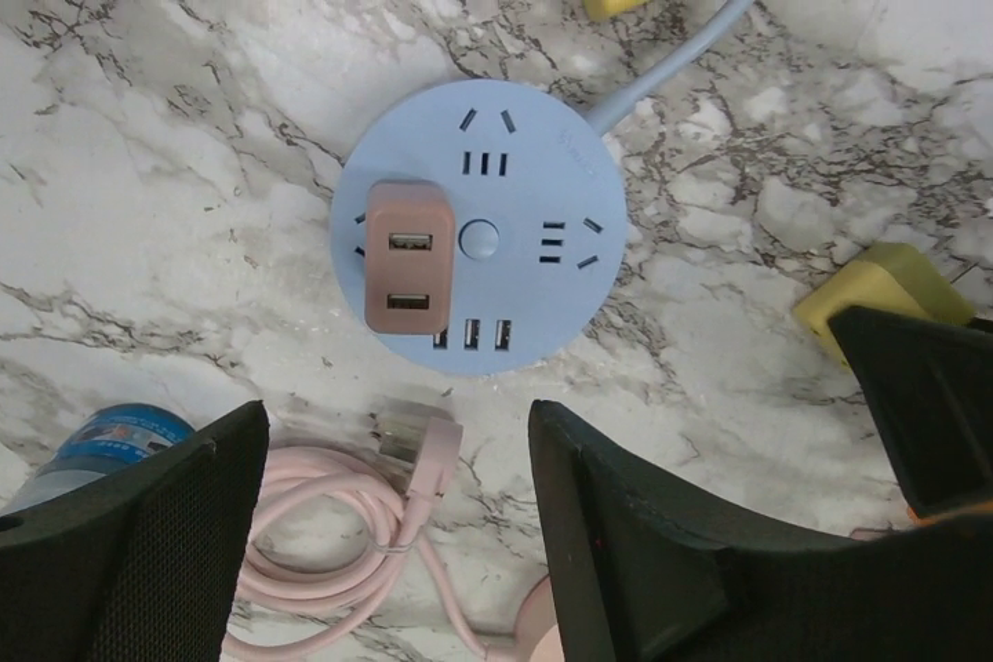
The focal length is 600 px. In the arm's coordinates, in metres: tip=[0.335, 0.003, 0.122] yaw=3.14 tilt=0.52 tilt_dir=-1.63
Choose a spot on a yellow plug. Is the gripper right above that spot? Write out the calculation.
Yellow plug: at (891, 282)
Where the gripper would land: (398, 289)
Error right in the image ≈ 0.191 m
Error up in the image ≈ 0.010 m
Image right, in the arm's axes = (cos(yaw), sin(yaw)) = (cos(3.14), sin(3.14)) = (-1.000, 0.002)
Image up, in the arm's axes = (-sin(yaw), cos(yaw)) = (-0.002, -1.000)
Move = error right × image right + error up × image up = 0.191 × (-1.000, 0.002) + 0.010 × (-0.002, -1.000) = (-0.191, -0.010) m
Goal = tip + move = (0.335, 0.003) + (-0.191, -0.010) = (0.144, -0.007) m
Length of the move = √((-0.191)² + (-0.010)²) = 0.191 m
Lined up (within 0.02 m)? 0.191 ≥ 0.02, so no
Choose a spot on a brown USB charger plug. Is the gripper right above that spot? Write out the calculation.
Brown USB charger plug: at (407, 210)
Where the gripper would land: (398, 289)
Error right in the image ≈ 0.004 m
Error up in the image ≈ 0.045 m
Image right, in the arm's axes = (cos(yaw), sin(yaw)) = (cos(3.14), sin(3.14)) = (-1.000, 0.002)
Image up, in the arm's axes = (-sin(yaw), cos(yaw)) = (-0.002, -1.000)
Move = error right × image right + error up × image up = 0.004 × (-1.000, 0.002) + 0.045 × (-0.002, -1.000) = (-0.004, -0.045) m
Goal = tip + move = (0.335, 0.003) + (-0.004, -0.045) = (0.331, -0.042) m
Length of the move = √((-0.004)² + (-0.045)²) = 0.045 m
Lined up (within 0.02 m)? 0.045 ≥ 0.02, so no
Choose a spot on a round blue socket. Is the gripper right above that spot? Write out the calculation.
Round blue socket: at (480, 137)
Where the gripper would land: (398, 289)
Error right in the image ≈ 0.029 m
Error up in the image ≈ 0.063 m
Image right, in the arm's axes = (cos(yaw), sin(yaw)) = (cos(3.14), sin(3.14)) = (-1.000, 0.002)
Image up, in the arm's axes = (-sin(yaw), cos(yaw)) = (-0.002, -1.000)
Move = error right × image right + error up × image up = 0.029 × (-1.000, 0.002) + 0.063 × (-0.002, -1.000) = (-0.029, -0.063) m
Goal = tip + move = (0.335, 0.003) + (-0.029, -0.063) = (0.306, -0.060) m
Length of the move = √((-0.029)² + (-0.063)²) = 0.069 m
Lined up (within 0.02 m)? 0.069 ≥ 0.02, so no
